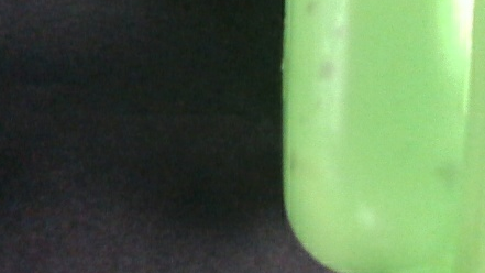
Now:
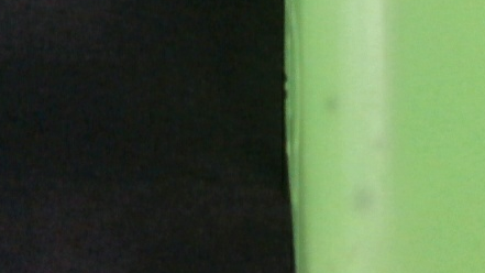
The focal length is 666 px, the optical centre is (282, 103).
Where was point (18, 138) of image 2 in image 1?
[85, 78]
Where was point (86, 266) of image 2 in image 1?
[139, 184]
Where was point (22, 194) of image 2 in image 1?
[88, 124]
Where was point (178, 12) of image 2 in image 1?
out of view
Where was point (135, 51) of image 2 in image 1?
[181, 8]
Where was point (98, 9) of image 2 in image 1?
out of view
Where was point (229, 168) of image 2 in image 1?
[256, 106]
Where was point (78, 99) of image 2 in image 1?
[134, 47]
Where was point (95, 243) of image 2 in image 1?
[146, 165]
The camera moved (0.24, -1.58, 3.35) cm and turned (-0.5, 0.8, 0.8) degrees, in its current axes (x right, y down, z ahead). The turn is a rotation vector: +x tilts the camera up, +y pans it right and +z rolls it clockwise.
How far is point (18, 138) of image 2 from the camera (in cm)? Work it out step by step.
Same point in image 1: (85, 78)
Lens distortion: small
With the camera's turn undone = (85, 78) rotated by (0.5, -0.8, -0.8) degrees = (74, 75)
Shift in y = 75 - 138 = -63 px
Pixels from centre = 75 - 103 = -28 px
Depth = (focal length * move down - pixels from centre * move ahead) / shift = (666 * (-1.58) - (-28) * 3.35) / (-63) = (-1052.28 - (-93.8)) / (-63) = -958.48 / (-63) = 15.2 cm
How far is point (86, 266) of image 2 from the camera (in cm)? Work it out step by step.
Same point in image 1: (139, 184)
Lens distortion: small
With the camera's turn undone = (139, 184) rotated by (0.5, -0.8, -0.8) degrees = (131, 180)
Shift in y = 180 - 266 = -86 px
Pixels from centre = 180 - 103 = 77 px
Depth = (focal length * move down - pixels from centre * move ahead) / shift = (666 * (-1.58) - 77 * 3.35) / (-86) = (-1052.28 - 257.95) / (-86) = -1310.23 / (-86) = 15.2 cm
